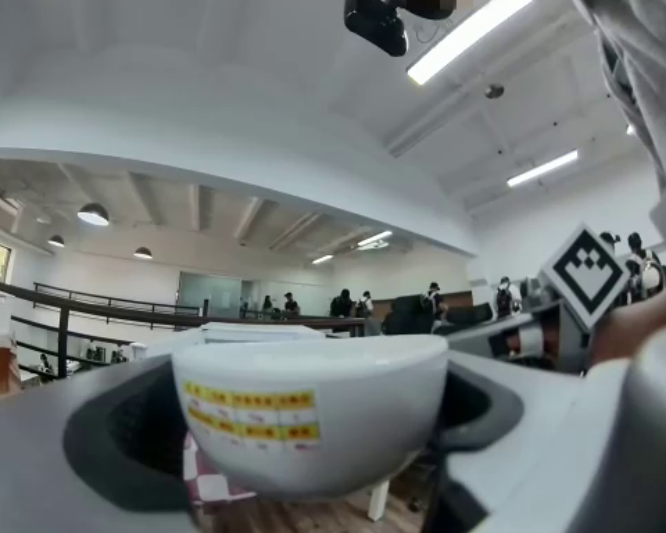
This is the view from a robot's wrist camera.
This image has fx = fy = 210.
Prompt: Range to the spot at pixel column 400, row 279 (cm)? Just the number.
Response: 575.1

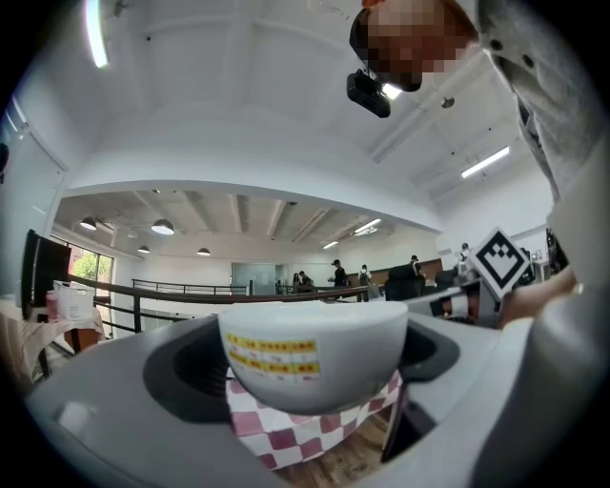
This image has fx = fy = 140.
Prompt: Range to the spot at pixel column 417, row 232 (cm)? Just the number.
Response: 425.6

